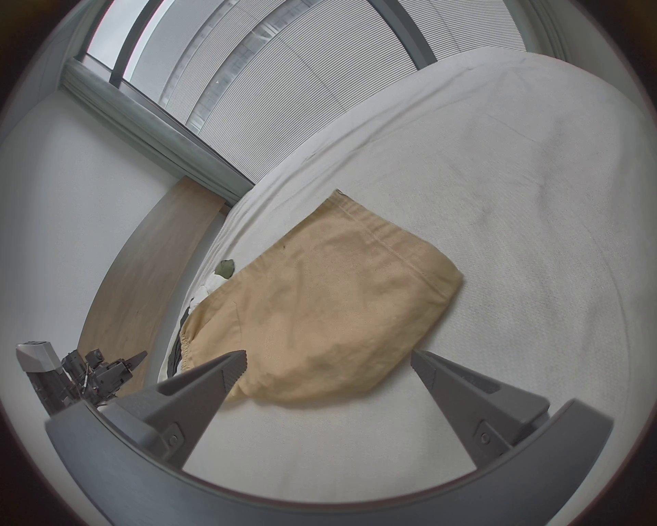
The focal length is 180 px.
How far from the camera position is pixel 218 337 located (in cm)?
26.8

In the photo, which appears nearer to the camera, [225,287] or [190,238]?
[225,287]

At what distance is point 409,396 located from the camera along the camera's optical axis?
9.6 centimetres

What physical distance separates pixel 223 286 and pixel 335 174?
32.4 cm

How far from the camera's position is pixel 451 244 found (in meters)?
0.13

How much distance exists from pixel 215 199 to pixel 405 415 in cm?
153.4

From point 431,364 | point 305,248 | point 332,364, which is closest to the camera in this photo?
point 431,364

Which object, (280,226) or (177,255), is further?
(177,255)

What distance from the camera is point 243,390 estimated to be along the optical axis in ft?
0.59

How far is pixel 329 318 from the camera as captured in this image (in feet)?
0.53

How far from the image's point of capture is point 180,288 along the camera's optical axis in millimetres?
846

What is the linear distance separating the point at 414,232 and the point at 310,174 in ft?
1.22

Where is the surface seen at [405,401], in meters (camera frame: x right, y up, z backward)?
(0.053, -0.093, -0.095)

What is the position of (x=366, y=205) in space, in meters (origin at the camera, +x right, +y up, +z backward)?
(0.051, 0.078, -0.228)

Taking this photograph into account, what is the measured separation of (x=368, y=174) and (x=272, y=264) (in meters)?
0.22

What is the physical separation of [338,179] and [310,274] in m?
0.20

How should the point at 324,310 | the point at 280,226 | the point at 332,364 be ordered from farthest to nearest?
the point at 280,226 > the point at 324,310 > the point at 332,364

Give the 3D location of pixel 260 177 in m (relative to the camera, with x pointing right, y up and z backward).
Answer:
(-0.491, 0.629, -1.176)

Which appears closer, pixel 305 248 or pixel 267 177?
pixel 305 248

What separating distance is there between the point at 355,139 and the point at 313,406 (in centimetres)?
50.9

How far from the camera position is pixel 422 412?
85mm

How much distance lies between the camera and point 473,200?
12.9cm

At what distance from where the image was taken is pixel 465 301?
3.99 inches
